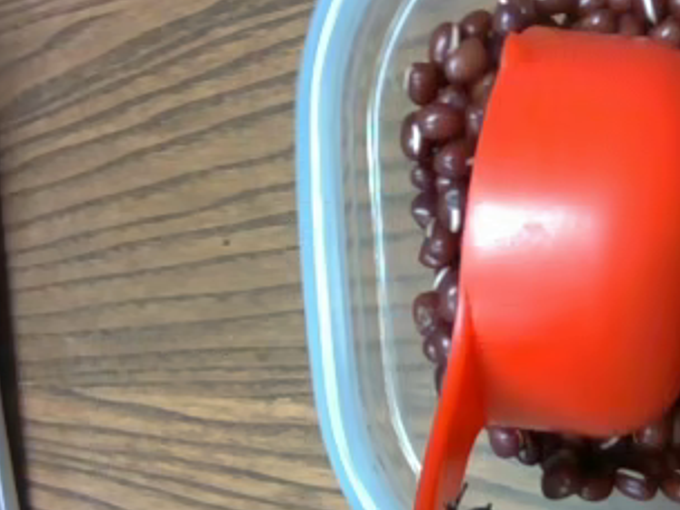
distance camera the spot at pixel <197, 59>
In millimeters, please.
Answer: ~223 millimeters
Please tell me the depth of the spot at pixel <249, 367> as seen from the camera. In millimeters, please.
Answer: ~213 millimeters
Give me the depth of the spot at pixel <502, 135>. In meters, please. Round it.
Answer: ~0.09 meters
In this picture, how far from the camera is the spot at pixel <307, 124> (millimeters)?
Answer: ~107 millimeters
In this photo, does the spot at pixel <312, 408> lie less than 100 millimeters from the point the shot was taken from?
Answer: no
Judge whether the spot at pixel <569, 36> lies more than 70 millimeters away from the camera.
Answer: yes
